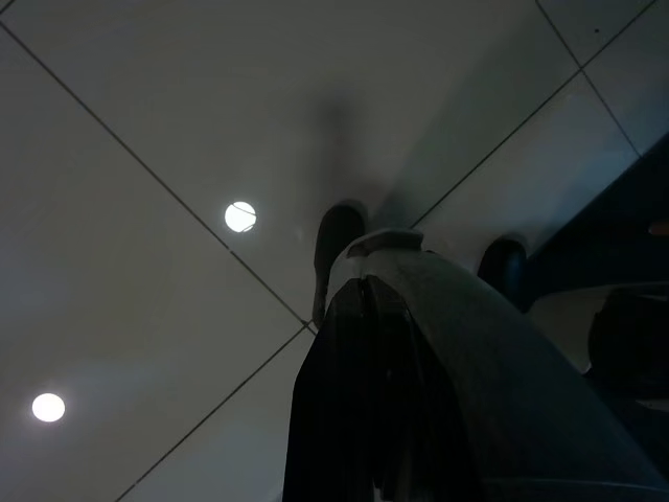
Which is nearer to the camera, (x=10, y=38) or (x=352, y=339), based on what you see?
(x=352, y=339)

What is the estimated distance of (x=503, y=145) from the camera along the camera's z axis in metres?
0.640

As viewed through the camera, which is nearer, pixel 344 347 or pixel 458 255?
pixel 344 347

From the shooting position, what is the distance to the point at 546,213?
676 millimetres

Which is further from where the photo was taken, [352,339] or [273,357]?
[273,357]

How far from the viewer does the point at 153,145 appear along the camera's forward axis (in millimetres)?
579

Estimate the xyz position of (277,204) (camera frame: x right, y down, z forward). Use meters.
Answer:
(-0.092, -0.064, 0.615)

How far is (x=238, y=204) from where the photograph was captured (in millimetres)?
608

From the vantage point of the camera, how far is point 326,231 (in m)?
0.612

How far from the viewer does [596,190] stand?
68.1cm

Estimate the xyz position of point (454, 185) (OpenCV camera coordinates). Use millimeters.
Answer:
(169, -95, 643)

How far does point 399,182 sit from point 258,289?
0.261 metres

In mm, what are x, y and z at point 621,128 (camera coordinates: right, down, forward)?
(434, -188, 665)

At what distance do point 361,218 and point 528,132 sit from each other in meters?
0.284

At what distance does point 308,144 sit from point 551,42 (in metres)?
0.383

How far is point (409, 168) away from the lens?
62.8 centimetres

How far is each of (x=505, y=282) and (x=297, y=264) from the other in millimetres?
321

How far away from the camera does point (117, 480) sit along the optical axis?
659 mm

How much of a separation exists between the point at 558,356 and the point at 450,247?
575mm

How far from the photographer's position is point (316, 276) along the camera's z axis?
2.089 ft

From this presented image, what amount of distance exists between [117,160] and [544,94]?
2.021 ft
